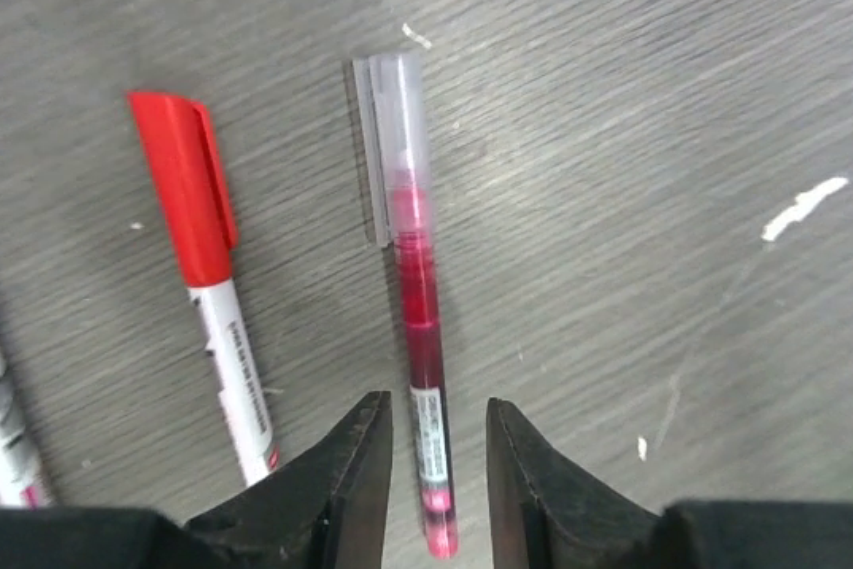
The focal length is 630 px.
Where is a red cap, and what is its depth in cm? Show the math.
Position in the image: (175, 126)
Endpoints: (163, 92), (222, 282)
Apparent size = sqrt((222 - 163)^2 + (282 - 92)^2) = 199 px
Physical size ≈ 4.1 cm
Depth = focal length * physical size / apparent size = 630 * 4.1 / 199 = 13.0 cm
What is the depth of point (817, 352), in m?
0.21
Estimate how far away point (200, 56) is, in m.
0.13
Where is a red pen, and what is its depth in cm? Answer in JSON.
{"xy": [389, 91], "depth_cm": 14.3}
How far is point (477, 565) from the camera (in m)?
0.21
